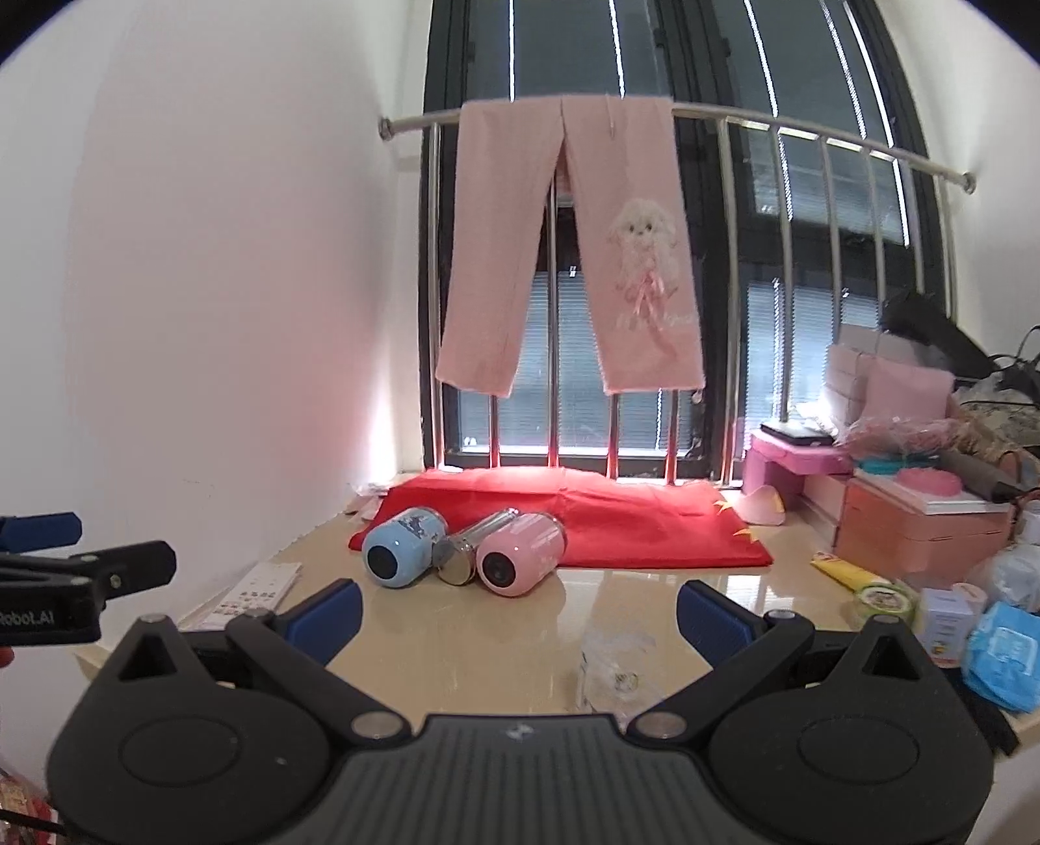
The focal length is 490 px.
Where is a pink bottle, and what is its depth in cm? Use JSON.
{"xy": [521, 552], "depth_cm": 55.2}
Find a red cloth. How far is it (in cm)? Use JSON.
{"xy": [619, 526], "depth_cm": 76.8}
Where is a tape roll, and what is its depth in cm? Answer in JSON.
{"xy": [875, 600], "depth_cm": 42.6}
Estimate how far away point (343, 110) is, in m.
0.73
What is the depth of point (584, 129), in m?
0.83
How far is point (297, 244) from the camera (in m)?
0.69
